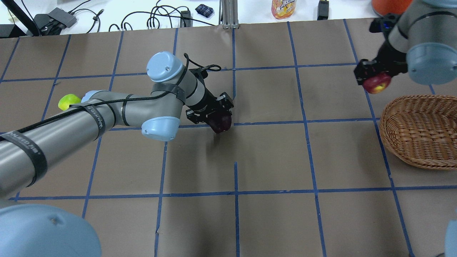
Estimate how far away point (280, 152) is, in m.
0.83
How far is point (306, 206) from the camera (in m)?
0.76
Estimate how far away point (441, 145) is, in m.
0.80
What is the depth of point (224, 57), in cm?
100.7
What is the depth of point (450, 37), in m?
0.42
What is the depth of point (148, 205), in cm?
78.4
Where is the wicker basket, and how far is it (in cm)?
(421, 130), 82.1 cm
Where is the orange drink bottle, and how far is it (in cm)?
(280, 9), 114.6 cm
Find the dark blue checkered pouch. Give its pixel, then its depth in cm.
(203, 10), 121.1 cm
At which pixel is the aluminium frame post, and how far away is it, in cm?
(230, 19), 102.6 cm
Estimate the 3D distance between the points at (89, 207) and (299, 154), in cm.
70.1
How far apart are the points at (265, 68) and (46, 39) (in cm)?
97.6
